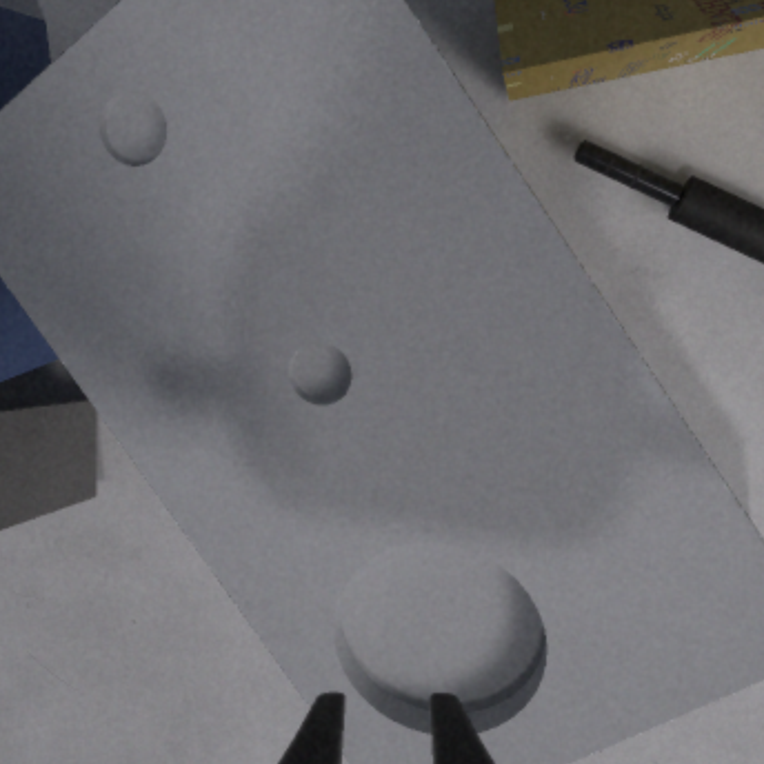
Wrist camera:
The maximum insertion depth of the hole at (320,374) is 0.3 cm.
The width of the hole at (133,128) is 1.6 cm.
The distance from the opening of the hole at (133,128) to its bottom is 0.3 cm.
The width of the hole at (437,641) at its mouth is 5.0 cm.
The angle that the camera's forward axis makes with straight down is 19°.
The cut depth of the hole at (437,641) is 0.8 cm.
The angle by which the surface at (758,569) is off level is 0°.
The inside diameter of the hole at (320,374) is 1.5 cm.
